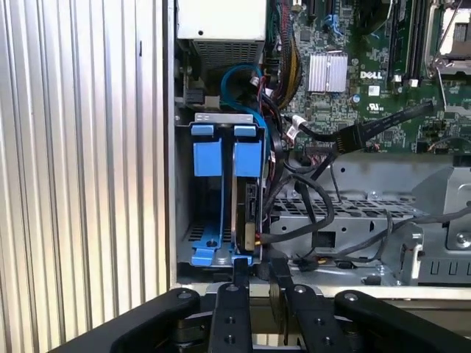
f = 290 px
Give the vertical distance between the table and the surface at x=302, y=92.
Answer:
1.8 cm.
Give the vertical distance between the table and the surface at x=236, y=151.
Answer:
15.6 cm.
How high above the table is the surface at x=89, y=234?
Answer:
0.0 cm.
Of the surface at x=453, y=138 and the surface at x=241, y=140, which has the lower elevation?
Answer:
The surface at x=453, y=138.
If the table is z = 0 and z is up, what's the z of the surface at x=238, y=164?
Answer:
15.4 cm.
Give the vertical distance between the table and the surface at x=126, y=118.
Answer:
0.0 cm.
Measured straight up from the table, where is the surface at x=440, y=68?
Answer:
2.6 cm.
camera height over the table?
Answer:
37.8 cm.
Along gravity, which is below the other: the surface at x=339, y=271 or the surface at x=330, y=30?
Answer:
The surface at x=330, y=30.
